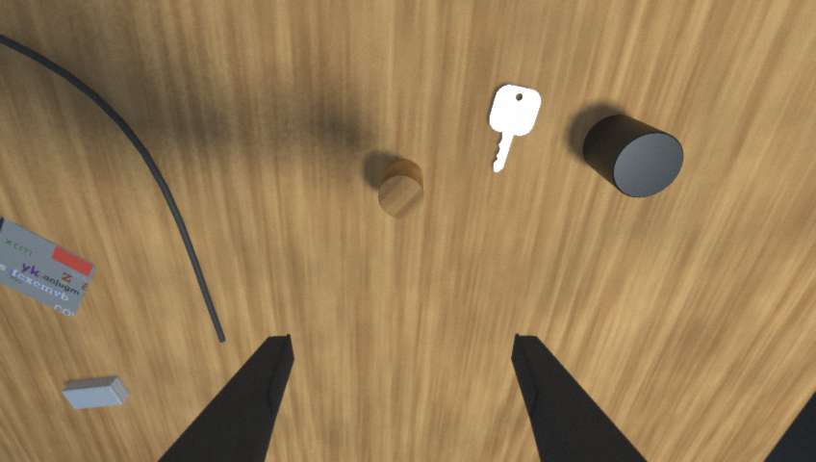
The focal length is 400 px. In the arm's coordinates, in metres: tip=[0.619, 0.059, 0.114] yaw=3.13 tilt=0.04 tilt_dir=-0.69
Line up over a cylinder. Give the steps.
Cylinder: pixel (401, 189)
Where the gripper would land: (409, 201)
Offset right in the image ≈ -0.004 m
Offset up in the image ≈ 0.007 m
Image right, in the arm's axes = (cos(yaw), sin(yaw)) = (cos(3.13), sin(3.13)) = (-1.000, 0.012)
Image up, in the arm's axes = (-sin(yaw), cos(yaw)) = (-0.012, -1.000)
Move = offset right · image right + offset up · image up = -0.004 · (-1.000, 0.012) + 0.007 · (-0.012, -1.000) = (0.004, -0.007) m
Target = tip + move = (0.619, 0.059) + (0.004, -0.007) = (0.623, 0.052) m
Length of the move = √(0.004² + (-0.007)²) = 0.008 m
Lined up to begin with (within 0.02 m)? 0.008 < 0.02, so yes
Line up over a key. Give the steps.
Key: pixel (512, 116)
Where the gripper would land: (409, 201)
Offset right in the image ≈ 0.054 m
Offset up in the image ≈ 0.039 m
Image right, in the arm's axes = (cos(yaw), sin(yaw)) = (cos(3.13), sin(3.13)) = (-1.000, 0.012)
Image up, in the arm's axes = (-sin(yaw), cos(yaw)) = (-0.012, -1.000)
Move = offset right · image right + offset up · image up = 0.054 · (-1.000, 0.012) + 0.039 · (-0.012, -1.000) = (-0.054, -0.038) m
Target = tip + move = (0.619, 0.059) + (-0.054, -0.038) = (0.565, 0.021) m
Length of the move = √((-0.054)² + (-0.038)²) = 0.066 m
Lined up to begin with (within 0.02 m)? 0.066 ≥ 0.02, so no
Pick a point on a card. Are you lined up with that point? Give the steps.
Card: pixel (42, 269)
Where the gripper would land: (409, 201)
Offset right in the image ≈ -0.242 m
Offset up in the image ≈ -0.064 m
Image right, in the arm's axes = (cos(yaw), sin(yaw)) = (cos(3.13), sin(3.13)) = (-1.000, 0.012)
Image up, in the arm's axes = (-sin(yaw), cos(yaw)) = (-0.012, -1.000)
Move = offset right · image right + offset up · image up = -0.242 · (-1.000, 0.012) + (-0.064) · (-0.012, -1.000) = (0.243, 0.061) m
Target = tip + move = (0.619, 0.059) + (0.243, 0.061) = (0.862, 0.120) m
Length of the move = √(0.243² + 0.061²) = 0.251 m
Lined up (within 0.02 m)? 0.251 ≥ 0.02, so no
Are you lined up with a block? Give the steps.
Block: pixel (96, 393)
Where the gripper would land: (409, 201)
Offset right in the image ≈ -0.235 m
Offset up in the image ≈ -0.168 m
Image right, in the arm's axes = (cos(yaw), sin(yaw)) = (cos(3.13), sin(3.13)) = (-1.000, 0.012)
Image up, in the arm's axes = (-sin(yaw), cos(yaw)) = (-0.012, -1.000)
Move = offset right · image right + offset up · image up = -0.235 · (-1.000, 0.012) + (-0.168) · (-0.012, -1.000) = (0.237, 0.165) m
Target = tip + move = (0.619, 0.059) + (0.237, 0.165) = (0.856, 0.224) m
Length of the move = √(0.237² + 0.165²) = 0.289 m
Lined up (within 0.02 m)? 0.289 ≥ 0.02, so no
